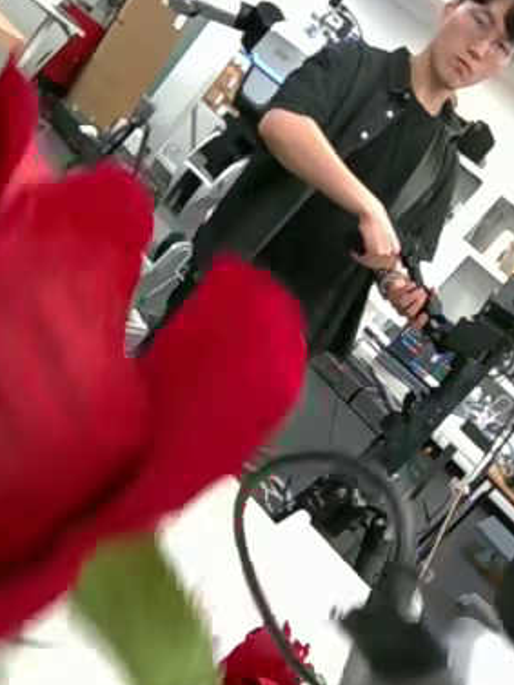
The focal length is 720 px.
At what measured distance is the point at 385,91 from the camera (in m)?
1.443

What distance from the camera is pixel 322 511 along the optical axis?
1169 millimetres

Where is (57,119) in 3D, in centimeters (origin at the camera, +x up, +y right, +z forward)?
(173.8, -154.4, 556.8)

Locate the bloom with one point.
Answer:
(9, 349)

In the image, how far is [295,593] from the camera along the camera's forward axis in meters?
0.820

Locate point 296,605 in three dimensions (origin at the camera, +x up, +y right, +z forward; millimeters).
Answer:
(-302, 46, 818)

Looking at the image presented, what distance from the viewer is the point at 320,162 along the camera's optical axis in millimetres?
1344

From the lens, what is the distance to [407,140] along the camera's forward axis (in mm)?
1466

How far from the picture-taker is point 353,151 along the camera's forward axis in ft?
4.757

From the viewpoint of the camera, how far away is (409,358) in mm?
3054

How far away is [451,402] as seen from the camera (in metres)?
1.102
